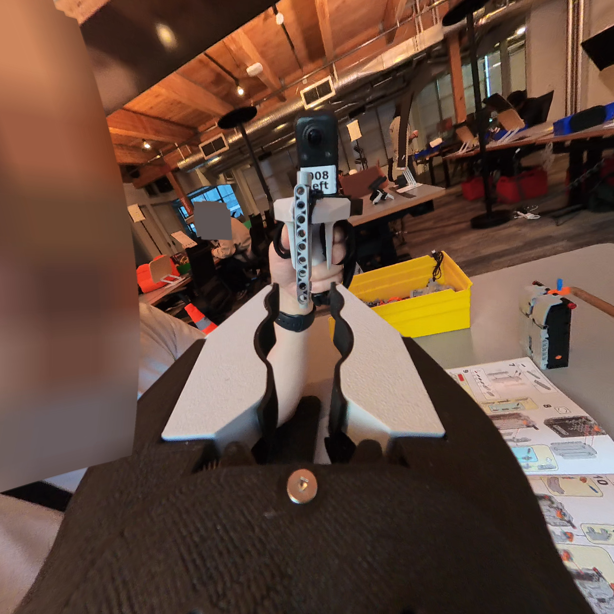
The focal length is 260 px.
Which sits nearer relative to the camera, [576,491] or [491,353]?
[576,491]

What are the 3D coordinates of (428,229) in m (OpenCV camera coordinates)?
(1.697, -1.086, 3.592)

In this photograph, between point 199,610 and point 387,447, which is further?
point 387,447

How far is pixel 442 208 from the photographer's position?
4.212 metres

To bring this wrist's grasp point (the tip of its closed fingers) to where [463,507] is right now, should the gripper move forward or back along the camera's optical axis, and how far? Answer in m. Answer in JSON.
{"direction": "back", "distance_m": 0.106}

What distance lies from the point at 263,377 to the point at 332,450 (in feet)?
1.202

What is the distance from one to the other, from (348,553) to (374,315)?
0.251 ft

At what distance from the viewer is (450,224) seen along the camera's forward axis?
3405 mm

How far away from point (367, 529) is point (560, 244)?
284.1 cm

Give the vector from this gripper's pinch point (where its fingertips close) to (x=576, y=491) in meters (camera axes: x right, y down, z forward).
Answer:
(0.266, 0.195, 0.100)

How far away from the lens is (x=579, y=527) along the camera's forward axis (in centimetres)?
23.2

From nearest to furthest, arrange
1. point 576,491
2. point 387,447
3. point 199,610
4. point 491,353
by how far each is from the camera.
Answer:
point 199,610
point 387,447
point 576,491
point 491,353

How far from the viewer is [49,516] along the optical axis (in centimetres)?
24.6

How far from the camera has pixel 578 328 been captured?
0.425 metres

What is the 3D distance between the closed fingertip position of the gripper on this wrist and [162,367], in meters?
0.318

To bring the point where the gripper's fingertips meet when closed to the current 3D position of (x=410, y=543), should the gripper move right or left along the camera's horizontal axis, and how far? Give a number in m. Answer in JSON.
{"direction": "right", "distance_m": 0.019}

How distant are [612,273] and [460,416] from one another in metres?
0.723

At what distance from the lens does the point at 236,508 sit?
0.155 feet

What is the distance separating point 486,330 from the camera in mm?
497

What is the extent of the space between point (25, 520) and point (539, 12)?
8.463 meters

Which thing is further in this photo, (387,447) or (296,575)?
(387,447)

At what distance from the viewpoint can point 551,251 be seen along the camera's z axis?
1965 millimetres

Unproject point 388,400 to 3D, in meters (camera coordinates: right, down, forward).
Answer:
(0.023, 0.026, 0.071)

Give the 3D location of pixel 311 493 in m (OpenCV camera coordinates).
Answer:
(0.001, 0.037, 0.051)

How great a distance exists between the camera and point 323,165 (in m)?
0.282

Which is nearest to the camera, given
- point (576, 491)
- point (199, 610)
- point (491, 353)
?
point (199, 610)
